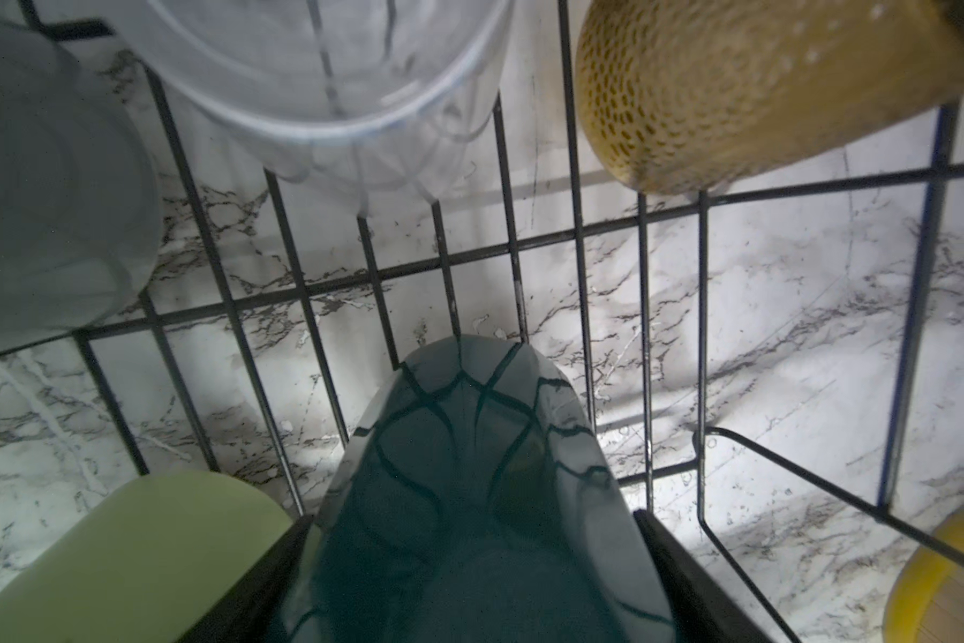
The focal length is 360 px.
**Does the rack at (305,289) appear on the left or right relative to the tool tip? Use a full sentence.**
Horizontally, the rack at (305,289) is offset from the gripper to the left.

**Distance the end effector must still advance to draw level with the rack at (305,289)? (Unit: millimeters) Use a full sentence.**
In the pointing direction, the distance still to close between the jaws and the rack at (305,289) is 68mm.

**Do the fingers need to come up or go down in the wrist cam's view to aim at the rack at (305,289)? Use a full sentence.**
Per the wrist feed, pointing the jaws at the rack at (305,289) needs a move up.

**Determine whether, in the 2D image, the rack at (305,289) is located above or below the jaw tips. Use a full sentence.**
In the 2D image, the rack at (305,289) is above the jaw tips.

